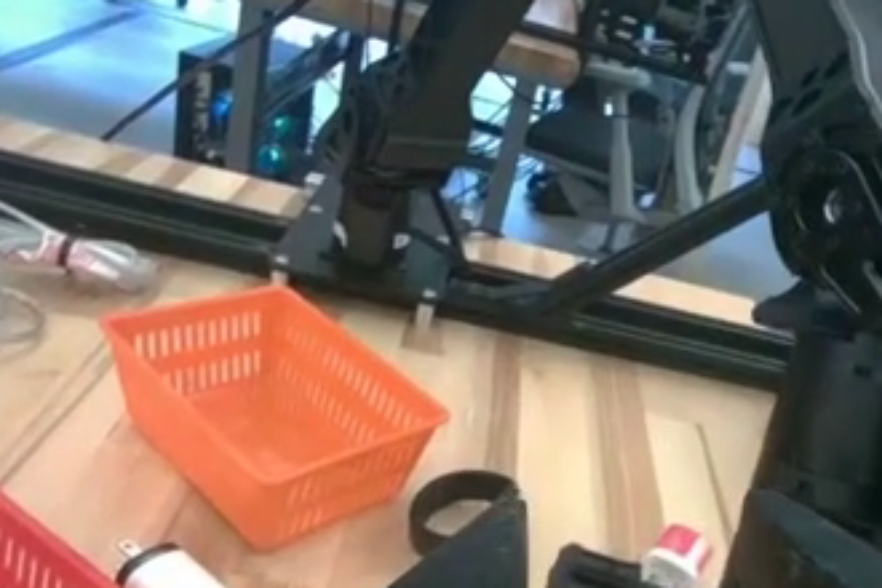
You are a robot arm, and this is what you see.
lateral delta fingertips to the orange basket near <273, 404>
Left: 0.18 meters
Robot self-check: advance 0.25 meters in gripper direction; still short of the orange basket near <273, 404>?
Yes
